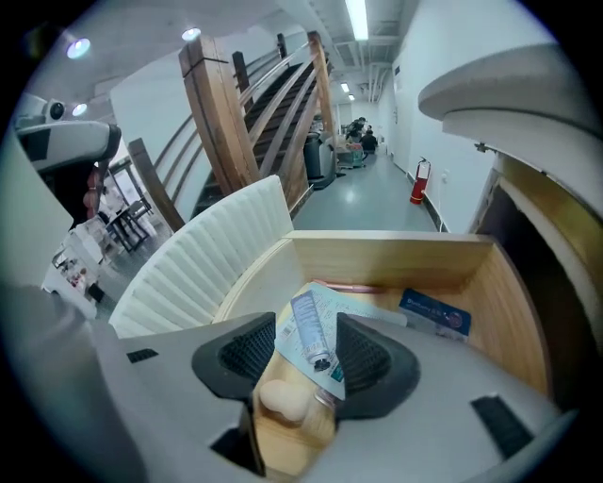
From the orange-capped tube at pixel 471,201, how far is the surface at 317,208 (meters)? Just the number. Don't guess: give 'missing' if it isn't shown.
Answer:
missing
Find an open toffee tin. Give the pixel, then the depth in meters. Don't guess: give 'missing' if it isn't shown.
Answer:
missing
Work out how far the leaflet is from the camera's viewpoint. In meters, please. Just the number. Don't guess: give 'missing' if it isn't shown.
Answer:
0.19
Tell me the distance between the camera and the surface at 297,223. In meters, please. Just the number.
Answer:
1.44
